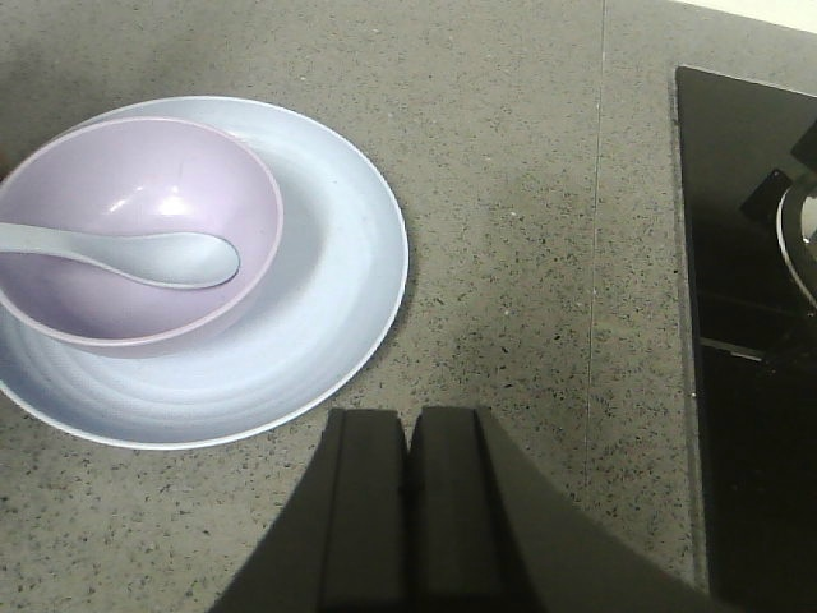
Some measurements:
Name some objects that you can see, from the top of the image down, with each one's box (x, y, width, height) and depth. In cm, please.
- black gas stove: [677, 68, 140, 545]; 34.6 cm
- light purple bowl: [0, 117, 283, 241]; 34.5 cm
- white spoon: [0, 222, 240, 67]; 34.2 cm

